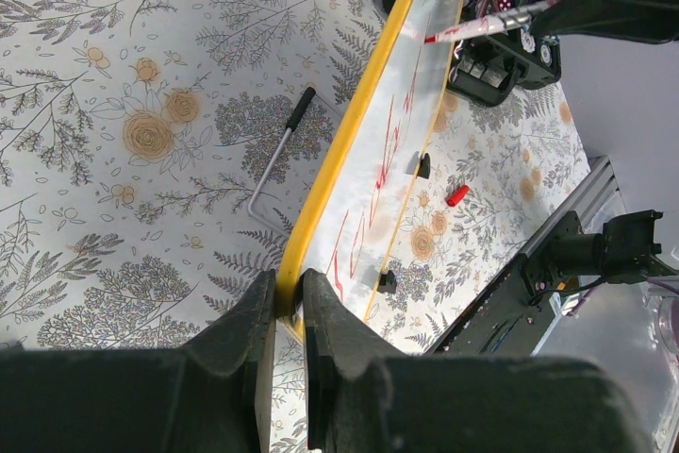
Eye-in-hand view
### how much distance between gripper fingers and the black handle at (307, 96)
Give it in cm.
30.4

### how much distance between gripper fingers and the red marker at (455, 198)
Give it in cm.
42.4

